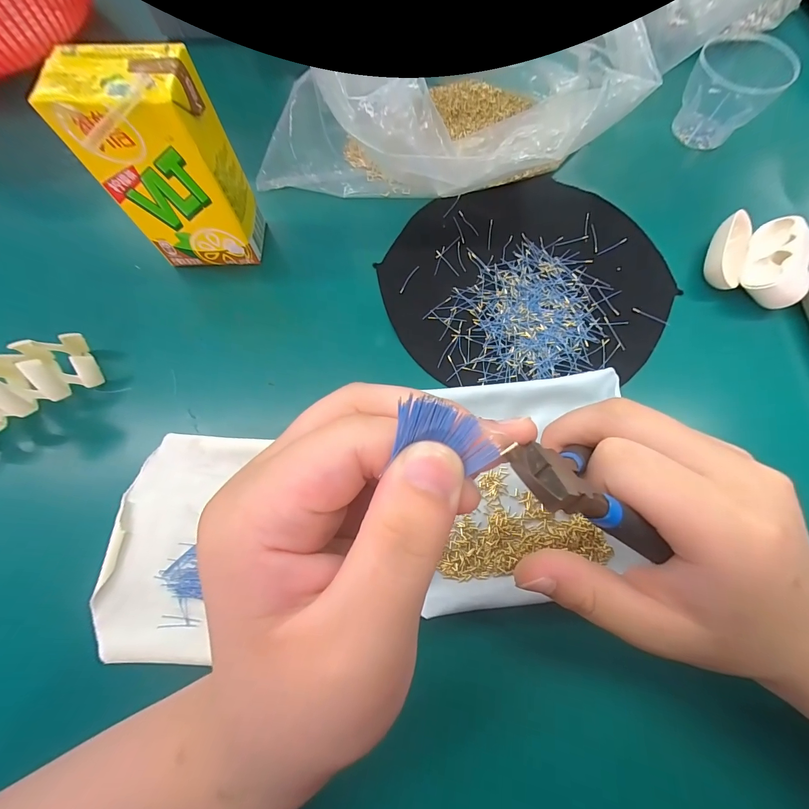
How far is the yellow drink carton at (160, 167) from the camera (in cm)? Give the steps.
Endpoints: (63, 44), (257, 264)
True span ≈ 17.6 cm
Span in pixels = √((257 - 63)² + (264 - 44)²) = 293 px
Focal length ≈ 370 px
Depth = focal length · true span / span in pixels = 370 · 17.6 / 293 = 22.2 cm
